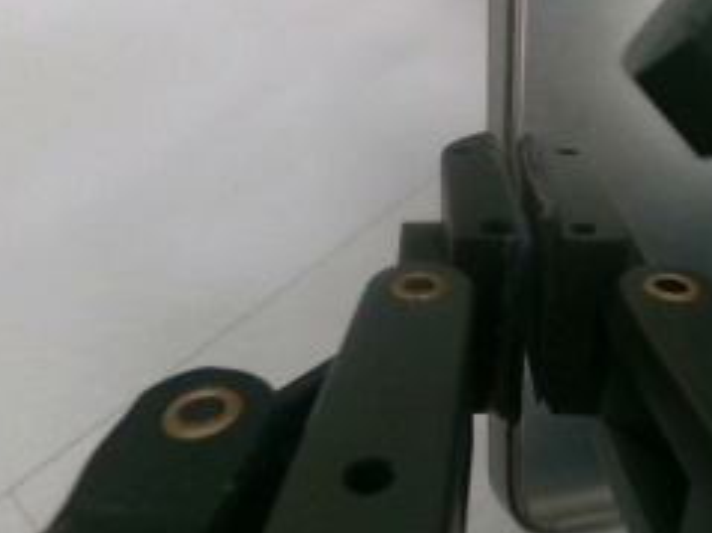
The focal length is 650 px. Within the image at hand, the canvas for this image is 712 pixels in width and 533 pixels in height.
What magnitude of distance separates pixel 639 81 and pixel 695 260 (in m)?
0.05

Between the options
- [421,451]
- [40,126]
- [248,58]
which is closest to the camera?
[421,451]

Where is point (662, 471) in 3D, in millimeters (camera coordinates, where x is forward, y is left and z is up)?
(66, -33, -22)

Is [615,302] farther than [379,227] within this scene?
No

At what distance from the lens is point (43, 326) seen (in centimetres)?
21.8

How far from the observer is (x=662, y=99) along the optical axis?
0.11 metres

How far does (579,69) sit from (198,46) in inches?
8.39

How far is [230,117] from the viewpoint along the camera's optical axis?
0.894ft

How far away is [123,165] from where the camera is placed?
259mm

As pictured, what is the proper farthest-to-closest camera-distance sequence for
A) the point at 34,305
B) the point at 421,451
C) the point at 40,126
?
the point at 40,126 > the point at 34,305 > the point at 421,451

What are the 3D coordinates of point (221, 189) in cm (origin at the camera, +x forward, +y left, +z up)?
(24.8, 4.8, 2.9)

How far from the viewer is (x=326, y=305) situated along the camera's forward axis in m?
0.21

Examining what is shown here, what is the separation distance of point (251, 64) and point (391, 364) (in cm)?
25.5

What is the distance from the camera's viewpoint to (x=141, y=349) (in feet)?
0.69

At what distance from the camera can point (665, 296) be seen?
0.07 m

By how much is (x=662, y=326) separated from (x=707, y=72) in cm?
6.1

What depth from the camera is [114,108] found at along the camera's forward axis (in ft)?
0.92

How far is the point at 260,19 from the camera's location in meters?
0.32

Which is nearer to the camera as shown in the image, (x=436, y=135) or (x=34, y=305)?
(x=34, y=305)

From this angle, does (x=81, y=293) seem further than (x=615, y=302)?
Yes

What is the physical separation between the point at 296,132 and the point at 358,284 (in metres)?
0.08

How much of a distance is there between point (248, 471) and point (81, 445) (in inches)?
6.00

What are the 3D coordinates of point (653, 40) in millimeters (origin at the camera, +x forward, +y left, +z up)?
(113, -56, 43)
